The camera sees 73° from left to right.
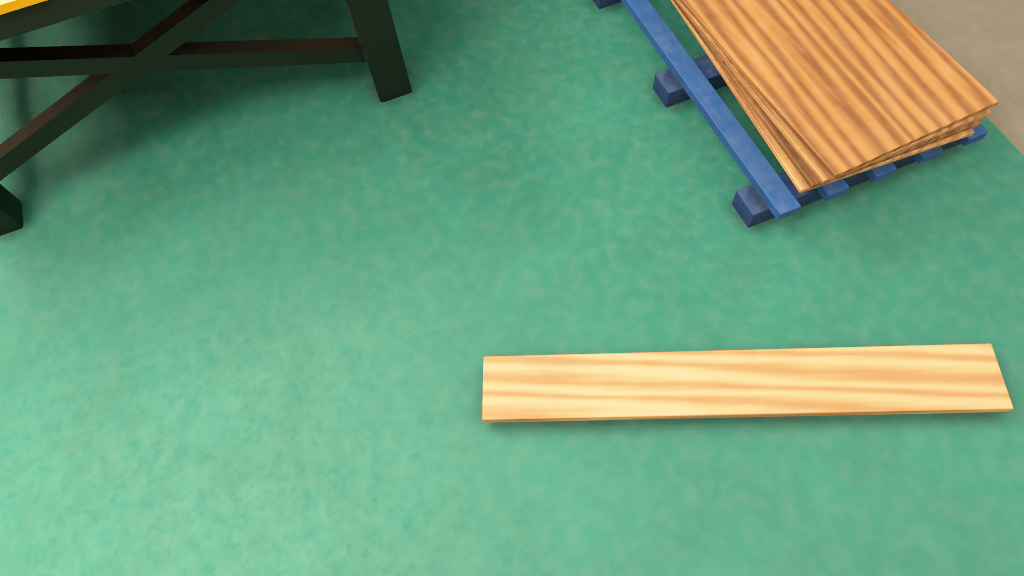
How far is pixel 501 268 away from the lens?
2109 millimetres

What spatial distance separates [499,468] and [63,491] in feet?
3.868

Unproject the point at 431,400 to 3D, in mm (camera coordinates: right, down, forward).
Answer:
(-223, 311, 1931)

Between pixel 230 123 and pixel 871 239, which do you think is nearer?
pixel 871 239

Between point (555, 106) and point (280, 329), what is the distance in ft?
3.816

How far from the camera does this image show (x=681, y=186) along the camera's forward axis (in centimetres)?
220.3

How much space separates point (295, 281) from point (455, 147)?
683 mm

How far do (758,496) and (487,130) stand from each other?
1.405 metres

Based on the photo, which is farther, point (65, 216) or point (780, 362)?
point (65, 216)

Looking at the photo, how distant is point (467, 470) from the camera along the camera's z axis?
1.835 meters

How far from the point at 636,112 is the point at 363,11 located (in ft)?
3.065

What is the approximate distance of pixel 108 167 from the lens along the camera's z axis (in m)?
2.394

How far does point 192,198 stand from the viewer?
7.575 feet

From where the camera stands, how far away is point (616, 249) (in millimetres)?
2113

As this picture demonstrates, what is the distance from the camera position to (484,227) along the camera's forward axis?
85.86 inches

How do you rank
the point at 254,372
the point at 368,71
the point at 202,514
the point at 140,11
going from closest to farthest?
the point at 202,514 < the point at 254,372 < the point at 368,71 < the point at 140,11

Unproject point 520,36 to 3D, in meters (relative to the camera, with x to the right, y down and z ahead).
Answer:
(0.031, -0.920, 2.552)

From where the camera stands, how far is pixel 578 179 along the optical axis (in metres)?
2.241

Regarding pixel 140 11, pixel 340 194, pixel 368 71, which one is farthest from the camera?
pixel 140 11

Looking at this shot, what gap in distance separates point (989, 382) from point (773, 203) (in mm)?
714

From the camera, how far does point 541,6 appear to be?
8.586ft

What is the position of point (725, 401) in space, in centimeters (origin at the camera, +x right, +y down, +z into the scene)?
(55.6, 29.6, 181.9)

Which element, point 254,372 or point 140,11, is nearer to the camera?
point 254,372
